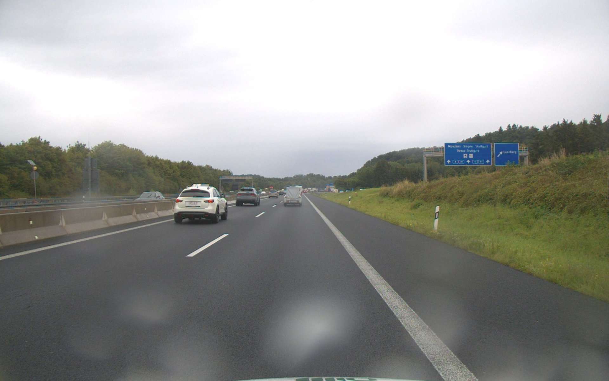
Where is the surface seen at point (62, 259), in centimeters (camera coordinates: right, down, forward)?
(-542, 151, 1124)

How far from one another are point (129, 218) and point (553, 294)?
18.5 meters

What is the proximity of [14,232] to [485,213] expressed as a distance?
1823 centimetres

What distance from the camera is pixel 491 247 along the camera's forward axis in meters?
13.0

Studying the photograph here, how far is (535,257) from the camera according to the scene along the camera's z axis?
11.0 meters

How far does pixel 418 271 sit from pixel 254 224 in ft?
46.5

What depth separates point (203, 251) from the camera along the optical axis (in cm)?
1278

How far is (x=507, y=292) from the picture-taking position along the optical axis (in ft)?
26.0

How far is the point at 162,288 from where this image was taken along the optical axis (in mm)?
7970

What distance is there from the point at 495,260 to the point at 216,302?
25.1ft

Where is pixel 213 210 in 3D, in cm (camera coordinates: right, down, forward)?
(-421, 97, 2243)

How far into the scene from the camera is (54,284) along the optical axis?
27.2 feet

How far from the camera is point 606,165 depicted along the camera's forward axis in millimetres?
17919

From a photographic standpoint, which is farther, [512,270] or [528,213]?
[528,213]

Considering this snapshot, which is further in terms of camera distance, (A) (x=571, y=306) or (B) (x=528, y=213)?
(B) (x=528, y=213)

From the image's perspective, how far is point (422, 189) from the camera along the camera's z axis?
134 ft

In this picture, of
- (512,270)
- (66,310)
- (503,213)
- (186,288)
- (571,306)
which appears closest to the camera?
(66,310)

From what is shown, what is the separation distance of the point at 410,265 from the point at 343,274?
2147mm

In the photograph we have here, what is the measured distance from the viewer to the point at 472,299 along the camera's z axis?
24.3ft

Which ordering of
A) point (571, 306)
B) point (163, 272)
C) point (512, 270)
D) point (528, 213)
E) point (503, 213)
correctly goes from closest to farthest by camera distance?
point (571, 306) < point (163, 272) < point (512, 270) < point (528, 213) < point (503, 213)

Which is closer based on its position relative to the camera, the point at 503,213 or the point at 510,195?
the point at 503,213

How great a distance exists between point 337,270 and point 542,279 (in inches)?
147

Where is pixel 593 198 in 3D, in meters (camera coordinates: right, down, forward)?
(9.06, 0.33, 16.32)
